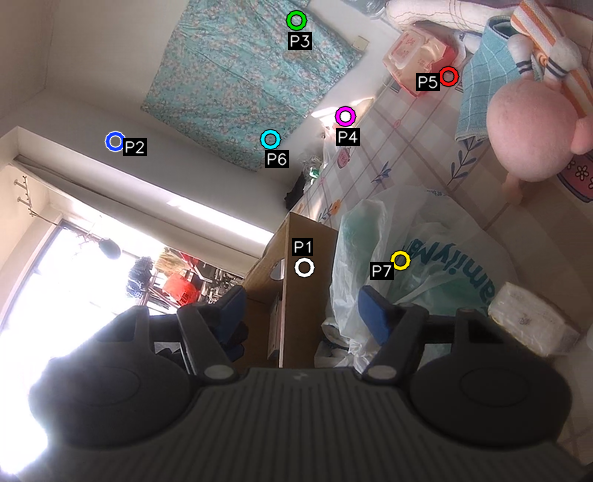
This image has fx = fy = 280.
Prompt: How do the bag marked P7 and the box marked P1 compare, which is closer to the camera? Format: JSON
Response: {"value": "bag"}

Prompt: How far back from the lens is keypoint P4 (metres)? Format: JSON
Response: {"value_m": 1.89}

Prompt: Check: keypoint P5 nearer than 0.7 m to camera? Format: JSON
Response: {"value": true}

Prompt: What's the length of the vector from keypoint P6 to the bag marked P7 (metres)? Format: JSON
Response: {"value_m": 1.89}

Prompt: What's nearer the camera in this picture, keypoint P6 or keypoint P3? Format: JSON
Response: {"value": "keypoint P3"}

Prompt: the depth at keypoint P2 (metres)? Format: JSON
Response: {"value_m": 1.62}

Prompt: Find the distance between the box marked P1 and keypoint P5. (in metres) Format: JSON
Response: {"value_m": 0.38}

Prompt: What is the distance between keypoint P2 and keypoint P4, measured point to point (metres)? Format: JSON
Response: {"value_m": 1.70}

